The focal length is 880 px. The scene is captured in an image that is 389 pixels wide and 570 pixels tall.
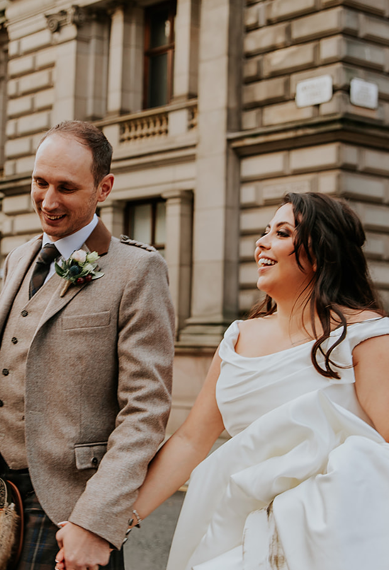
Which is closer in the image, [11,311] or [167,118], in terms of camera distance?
[11,311]

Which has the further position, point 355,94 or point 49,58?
point 49,58

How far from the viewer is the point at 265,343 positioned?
2541mm

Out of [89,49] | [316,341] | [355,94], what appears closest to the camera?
[316,341]

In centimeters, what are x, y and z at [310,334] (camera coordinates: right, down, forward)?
(32, 14, 245)

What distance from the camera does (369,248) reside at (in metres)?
14.9

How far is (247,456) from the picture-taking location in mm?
2322

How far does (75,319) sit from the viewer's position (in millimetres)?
2457

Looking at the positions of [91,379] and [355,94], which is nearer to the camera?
[91,379]

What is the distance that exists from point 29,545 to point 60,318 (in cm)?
63

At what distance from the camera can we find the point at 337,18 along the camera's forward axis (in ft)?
48.1

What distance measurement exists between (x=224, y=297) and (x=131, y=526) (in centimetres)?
1303

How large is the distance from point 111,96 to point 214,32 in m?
3.08

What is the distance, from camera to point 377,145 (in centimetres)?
1493

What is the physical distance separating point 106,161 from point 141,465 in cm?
87

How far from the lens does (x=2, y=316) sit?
2644 millimetres

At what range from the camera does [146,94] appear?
18346 millimetres

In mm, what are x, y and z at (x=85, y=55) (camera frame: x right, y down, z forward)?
(-2298, -4815, 18695)

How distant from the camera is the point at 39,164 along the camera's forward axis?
2.42 m

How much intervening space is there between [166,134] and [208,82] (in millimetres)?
1406

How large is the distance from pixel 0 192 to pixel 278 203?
8.99 metres

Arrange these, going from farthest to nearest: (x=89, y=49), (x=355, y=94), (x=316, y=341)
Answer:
(x=89, y=49)
(x=355, y=94)
(x=316, y=341)

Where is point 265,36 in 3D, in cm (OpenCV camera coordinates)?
(123, -430, 1567)
